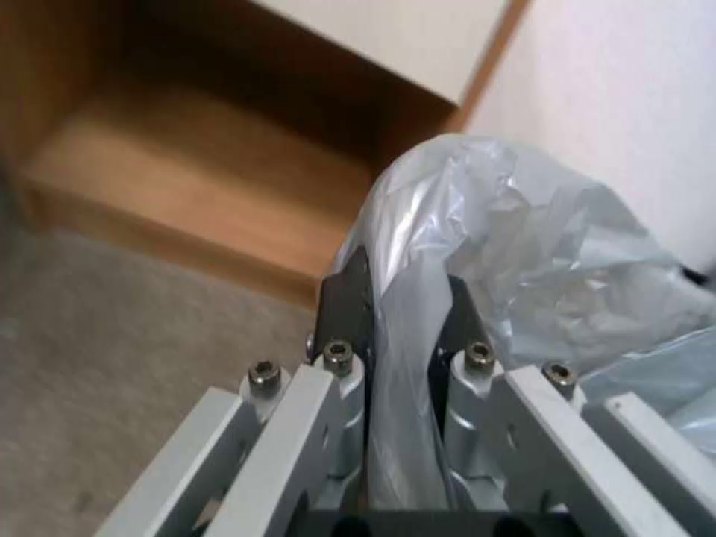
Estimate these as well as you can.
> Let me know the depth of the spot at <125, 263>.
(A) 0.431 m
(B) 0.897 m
A
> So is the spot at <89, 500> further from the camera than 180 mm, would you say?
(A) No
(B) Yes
B
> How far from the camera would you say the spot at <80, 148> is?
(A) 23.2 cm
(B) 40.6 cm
B
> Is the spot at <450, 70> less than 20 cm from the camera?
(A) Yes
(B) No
B
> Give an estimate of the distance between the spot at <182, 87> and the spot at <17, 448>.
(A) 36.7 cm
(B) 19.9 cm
A
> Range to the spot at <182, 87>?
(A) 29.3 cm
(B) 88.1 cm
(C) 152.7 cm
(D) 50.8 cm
D
